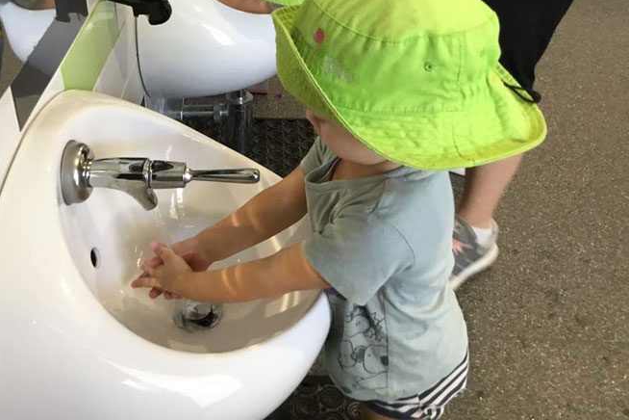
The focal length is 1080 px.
how far away is the chrome faucet at pixel (133, 175) from the camera in this shot
(Unit: meters) Answer: 1.181 metres
Could you estimate how far point (142, 5) is from the camera in meters? Answer: 1.495 metres
Checking: how far is the hat brim at pixel (422, 130) from my camera right now in meters? Answer: 1.083 metres
I want to know how far the light blue t-shirt at pixel (386, 277) is from the camera. (Unit: meters) Answer: 1.178 metres
What's the distance from my viewpoint to point (349, 260) in meters? Answer: 1.160 metres
